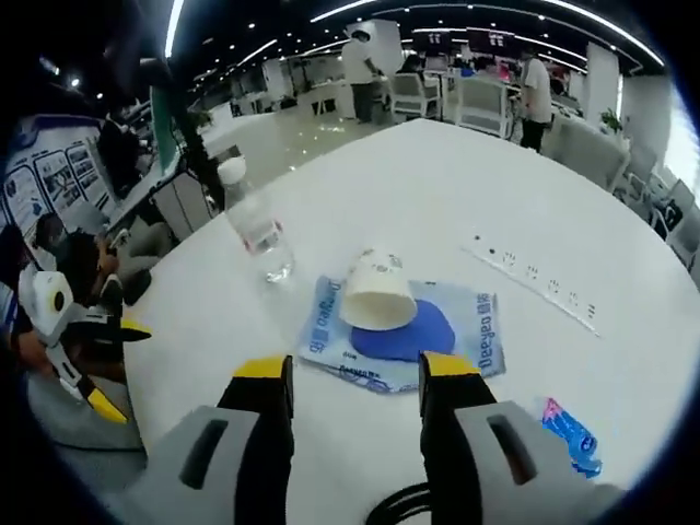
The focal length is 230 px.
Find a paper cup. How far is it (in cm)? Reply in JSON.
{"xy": [377, 301], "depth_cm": 19.8}
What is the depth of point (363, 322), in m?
0.223
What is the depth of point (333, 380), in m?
0.217
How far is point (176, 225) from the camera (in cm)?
142.0
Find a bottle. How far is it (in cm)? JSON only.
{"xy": [252, 219], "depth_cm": 23.8}
